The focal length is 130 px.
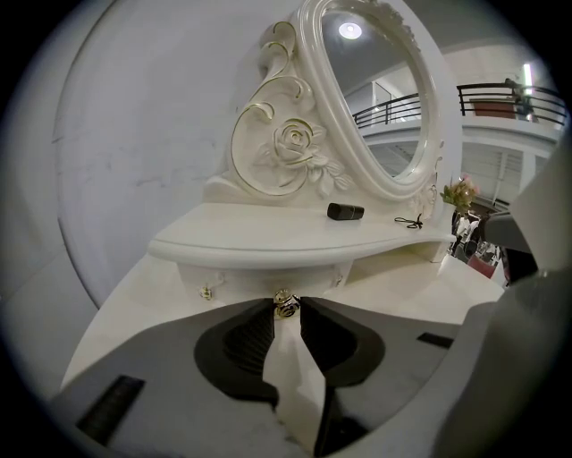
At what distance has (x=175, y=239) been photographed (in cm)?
7.7

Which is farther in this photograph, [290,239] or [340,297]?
[340,297]

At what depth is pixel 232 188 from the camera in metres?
0.177

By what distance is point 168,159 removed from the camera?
0.161 m

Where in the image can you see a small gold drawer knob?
[287,306]

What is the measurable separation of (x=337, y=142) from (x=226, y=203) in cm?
19.9

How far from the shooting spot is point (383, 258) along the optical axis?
27.5 cm

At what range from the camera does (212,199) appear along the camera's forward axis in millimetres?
179

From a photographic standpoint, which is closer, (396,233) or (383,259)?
(396,233)

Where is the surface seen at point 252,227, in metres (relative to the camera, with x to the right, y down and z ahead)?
(-0.032, -0.001, 0.127)

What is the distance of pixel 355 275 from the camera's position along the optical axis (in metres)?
0.212

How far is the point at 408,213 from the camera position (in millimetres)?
319

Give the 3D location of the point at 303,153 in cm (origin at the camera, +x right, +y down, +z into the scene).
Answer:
(2.4, -10.4, 17.1)

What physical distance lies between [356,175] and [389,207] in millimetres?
143

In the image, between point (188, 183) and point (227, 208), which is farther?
point (188, 183)

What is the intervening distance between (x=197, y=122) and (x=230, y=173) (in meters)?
0.108

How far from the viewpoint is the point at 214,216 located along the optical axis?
0.132 metres

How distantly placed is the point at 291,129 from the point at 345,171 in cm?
12.0
